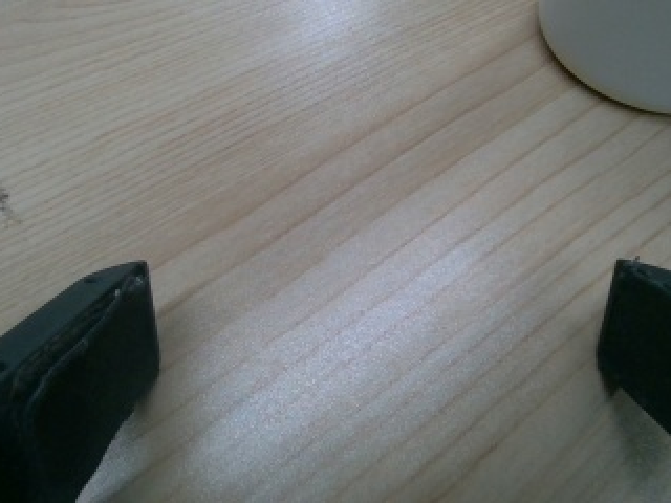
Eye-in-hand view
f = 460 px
[INFO] the surface at [481, 365] or the surface at [321, 139] farther away: the surface at [321, 139]
[INFO] depth reading for the surface at [24, 95]: 5.2 inches
[INFO] the surface at [491, 376] distance from viewpoint: 4.1 inches
[INFO] the surface at [101, 208] camera distance: 4.6 inches
